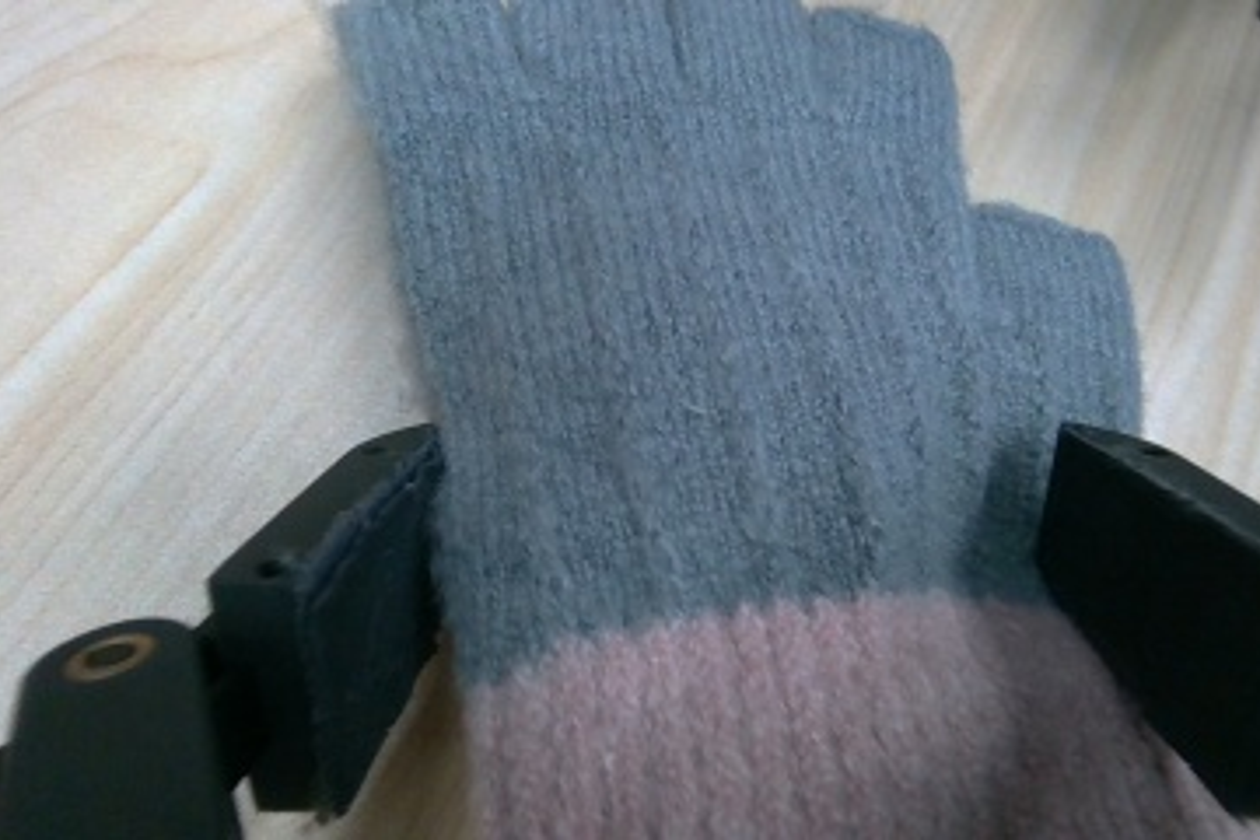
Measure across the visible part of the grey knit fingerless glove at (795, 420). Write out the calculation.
True size ≈ 9.1 cm
Endpoints: (442, 483), (1135, 361)
Size in pixels = sqrt((1135 - 442)^2 + (483 - 361)^2) = 704 px
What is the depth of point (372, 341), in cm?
11.1
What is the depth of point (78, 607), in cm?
9.5
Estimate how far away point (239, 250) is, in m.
0.112
